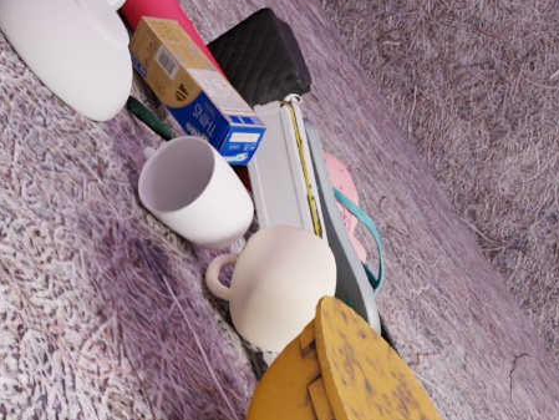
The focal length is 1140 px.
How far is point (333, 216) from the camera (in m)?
1.259
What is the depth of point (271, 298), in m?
0.999
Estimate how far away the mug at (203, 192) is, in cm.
106.8
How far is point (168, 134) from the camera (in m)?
1.183
